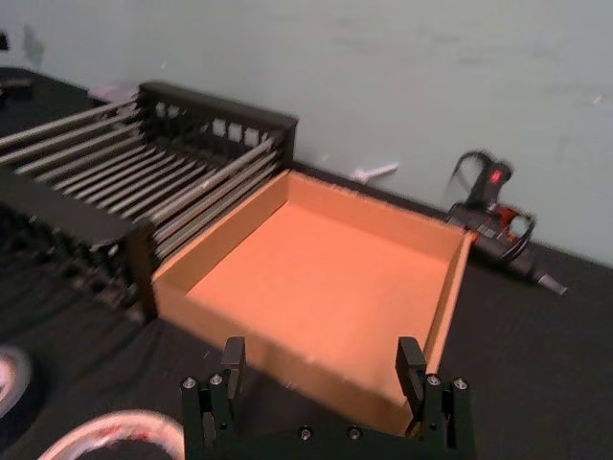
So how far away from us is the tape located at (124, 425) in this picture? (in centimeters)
About 22.0 centimeters.

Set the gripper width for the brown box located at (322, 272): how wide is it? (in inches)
About 7.9 inches.

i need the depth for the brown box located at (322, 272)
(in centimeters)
About 34.7 centimeters.

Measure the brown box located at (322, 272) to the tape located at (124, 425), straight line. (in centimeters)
About 19.2 centimeters.

